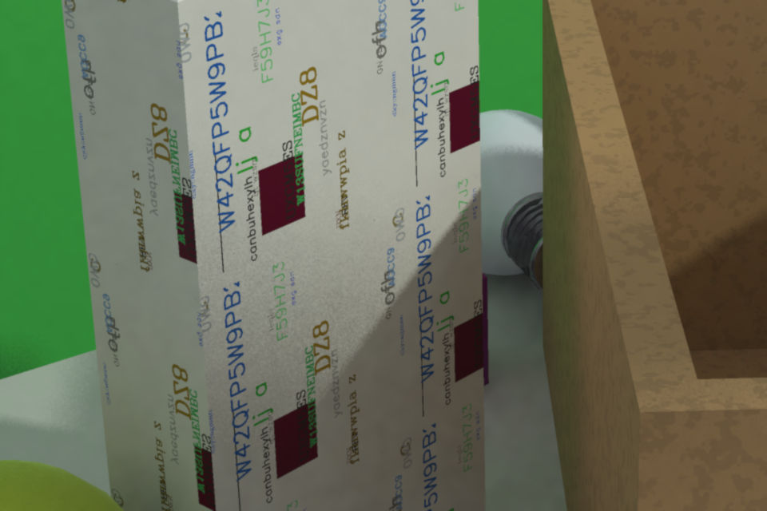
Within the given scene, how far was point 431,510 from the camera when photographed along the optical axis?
0.55m

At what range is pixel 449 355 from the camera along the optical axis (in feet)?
1.75

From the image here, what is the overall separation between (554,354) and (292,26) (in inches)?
7.29

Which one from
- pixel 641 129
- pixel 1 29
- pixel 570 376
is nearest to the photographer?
pixel 570 376

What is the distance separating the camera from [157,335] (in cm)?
47.8

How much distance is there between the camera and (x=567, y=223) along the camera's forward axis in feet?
1.79

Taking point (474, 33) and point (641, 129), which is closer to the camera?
point (474, 33)

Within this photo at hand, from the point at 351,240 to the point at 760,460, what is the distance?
0.14m

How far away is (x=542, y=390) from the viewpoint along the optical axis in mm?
641

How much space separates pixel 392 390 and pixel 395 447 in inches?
0.63

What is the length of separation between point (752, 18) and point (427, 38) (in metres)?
0.15

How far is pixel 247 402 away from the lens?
483mm

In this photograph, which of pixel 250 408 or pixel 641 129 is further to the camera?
pixel 641 129

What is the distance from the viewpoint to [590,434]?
0.49 meters

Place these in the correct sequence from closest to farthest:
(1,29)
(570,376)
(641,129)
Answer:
(570,376) → (641,129) → (1,29)

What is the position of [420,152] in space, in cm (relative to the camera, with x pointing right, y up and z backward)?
(0.9, 2.4, -50.4)

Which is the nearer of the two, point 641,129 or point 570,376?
point 570,376

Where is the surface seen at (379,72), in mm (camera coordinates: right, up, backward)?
(-1, 42, -485)

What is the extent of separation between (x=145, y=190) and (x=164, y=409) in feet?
0.18

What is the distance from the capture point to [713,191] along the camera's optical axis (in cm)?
63.2

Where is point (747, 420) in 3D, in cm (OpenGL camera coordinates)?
(6.5, -2.9, -38.1)

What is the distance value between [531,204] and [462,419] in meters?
0.14

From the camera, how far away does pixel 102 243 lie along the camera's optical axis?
481 mm
